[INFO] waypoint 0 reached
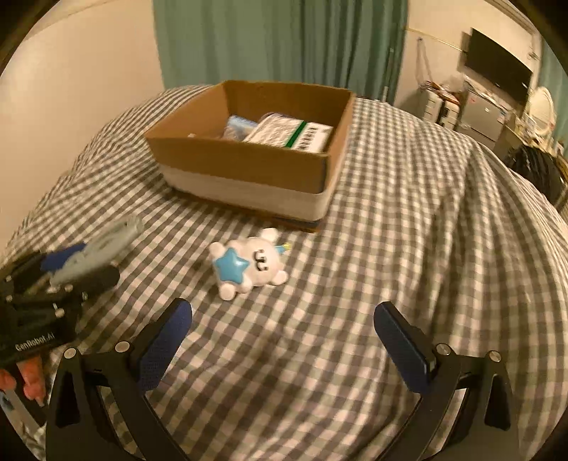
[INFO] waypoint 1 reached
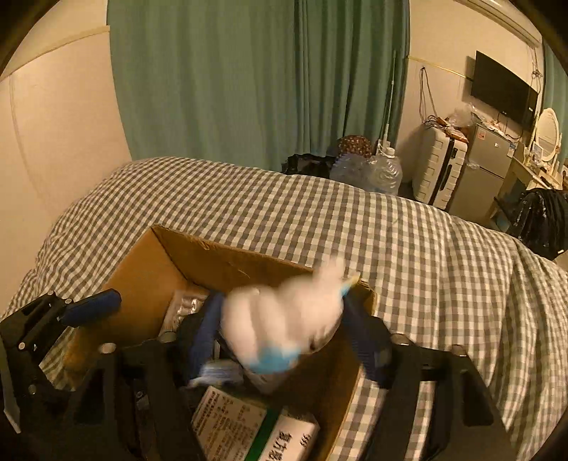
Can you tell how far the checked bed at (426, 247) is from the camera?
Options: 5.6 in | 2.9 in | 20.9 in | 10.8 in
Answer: 10.8 in
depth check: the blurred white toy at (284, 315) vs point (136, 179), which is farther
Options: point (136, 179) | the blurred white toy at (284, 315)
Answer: point (136, 179)
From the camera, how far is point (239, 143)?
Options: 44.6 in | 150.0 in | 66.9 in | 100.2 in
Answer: 44.6 in
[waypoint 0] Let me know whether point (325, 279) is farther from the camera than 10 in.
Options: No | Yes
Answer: No
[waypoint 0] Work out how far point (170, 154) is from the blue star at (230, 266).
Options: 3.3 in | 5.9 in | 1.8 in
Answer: 5.9 in
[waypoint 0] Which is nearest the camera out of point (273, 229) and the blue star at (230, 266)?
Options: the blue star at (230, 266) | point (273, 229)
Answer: the blue star at (230, 266)
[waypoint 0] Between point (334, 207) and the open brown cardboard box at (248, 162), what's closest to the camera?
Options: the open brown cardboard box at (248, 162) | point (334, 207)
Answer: the open brown cardboard box at (248, 162)
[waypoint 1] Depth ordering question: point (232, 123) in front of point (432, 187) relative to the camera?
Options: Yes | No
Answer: Yes
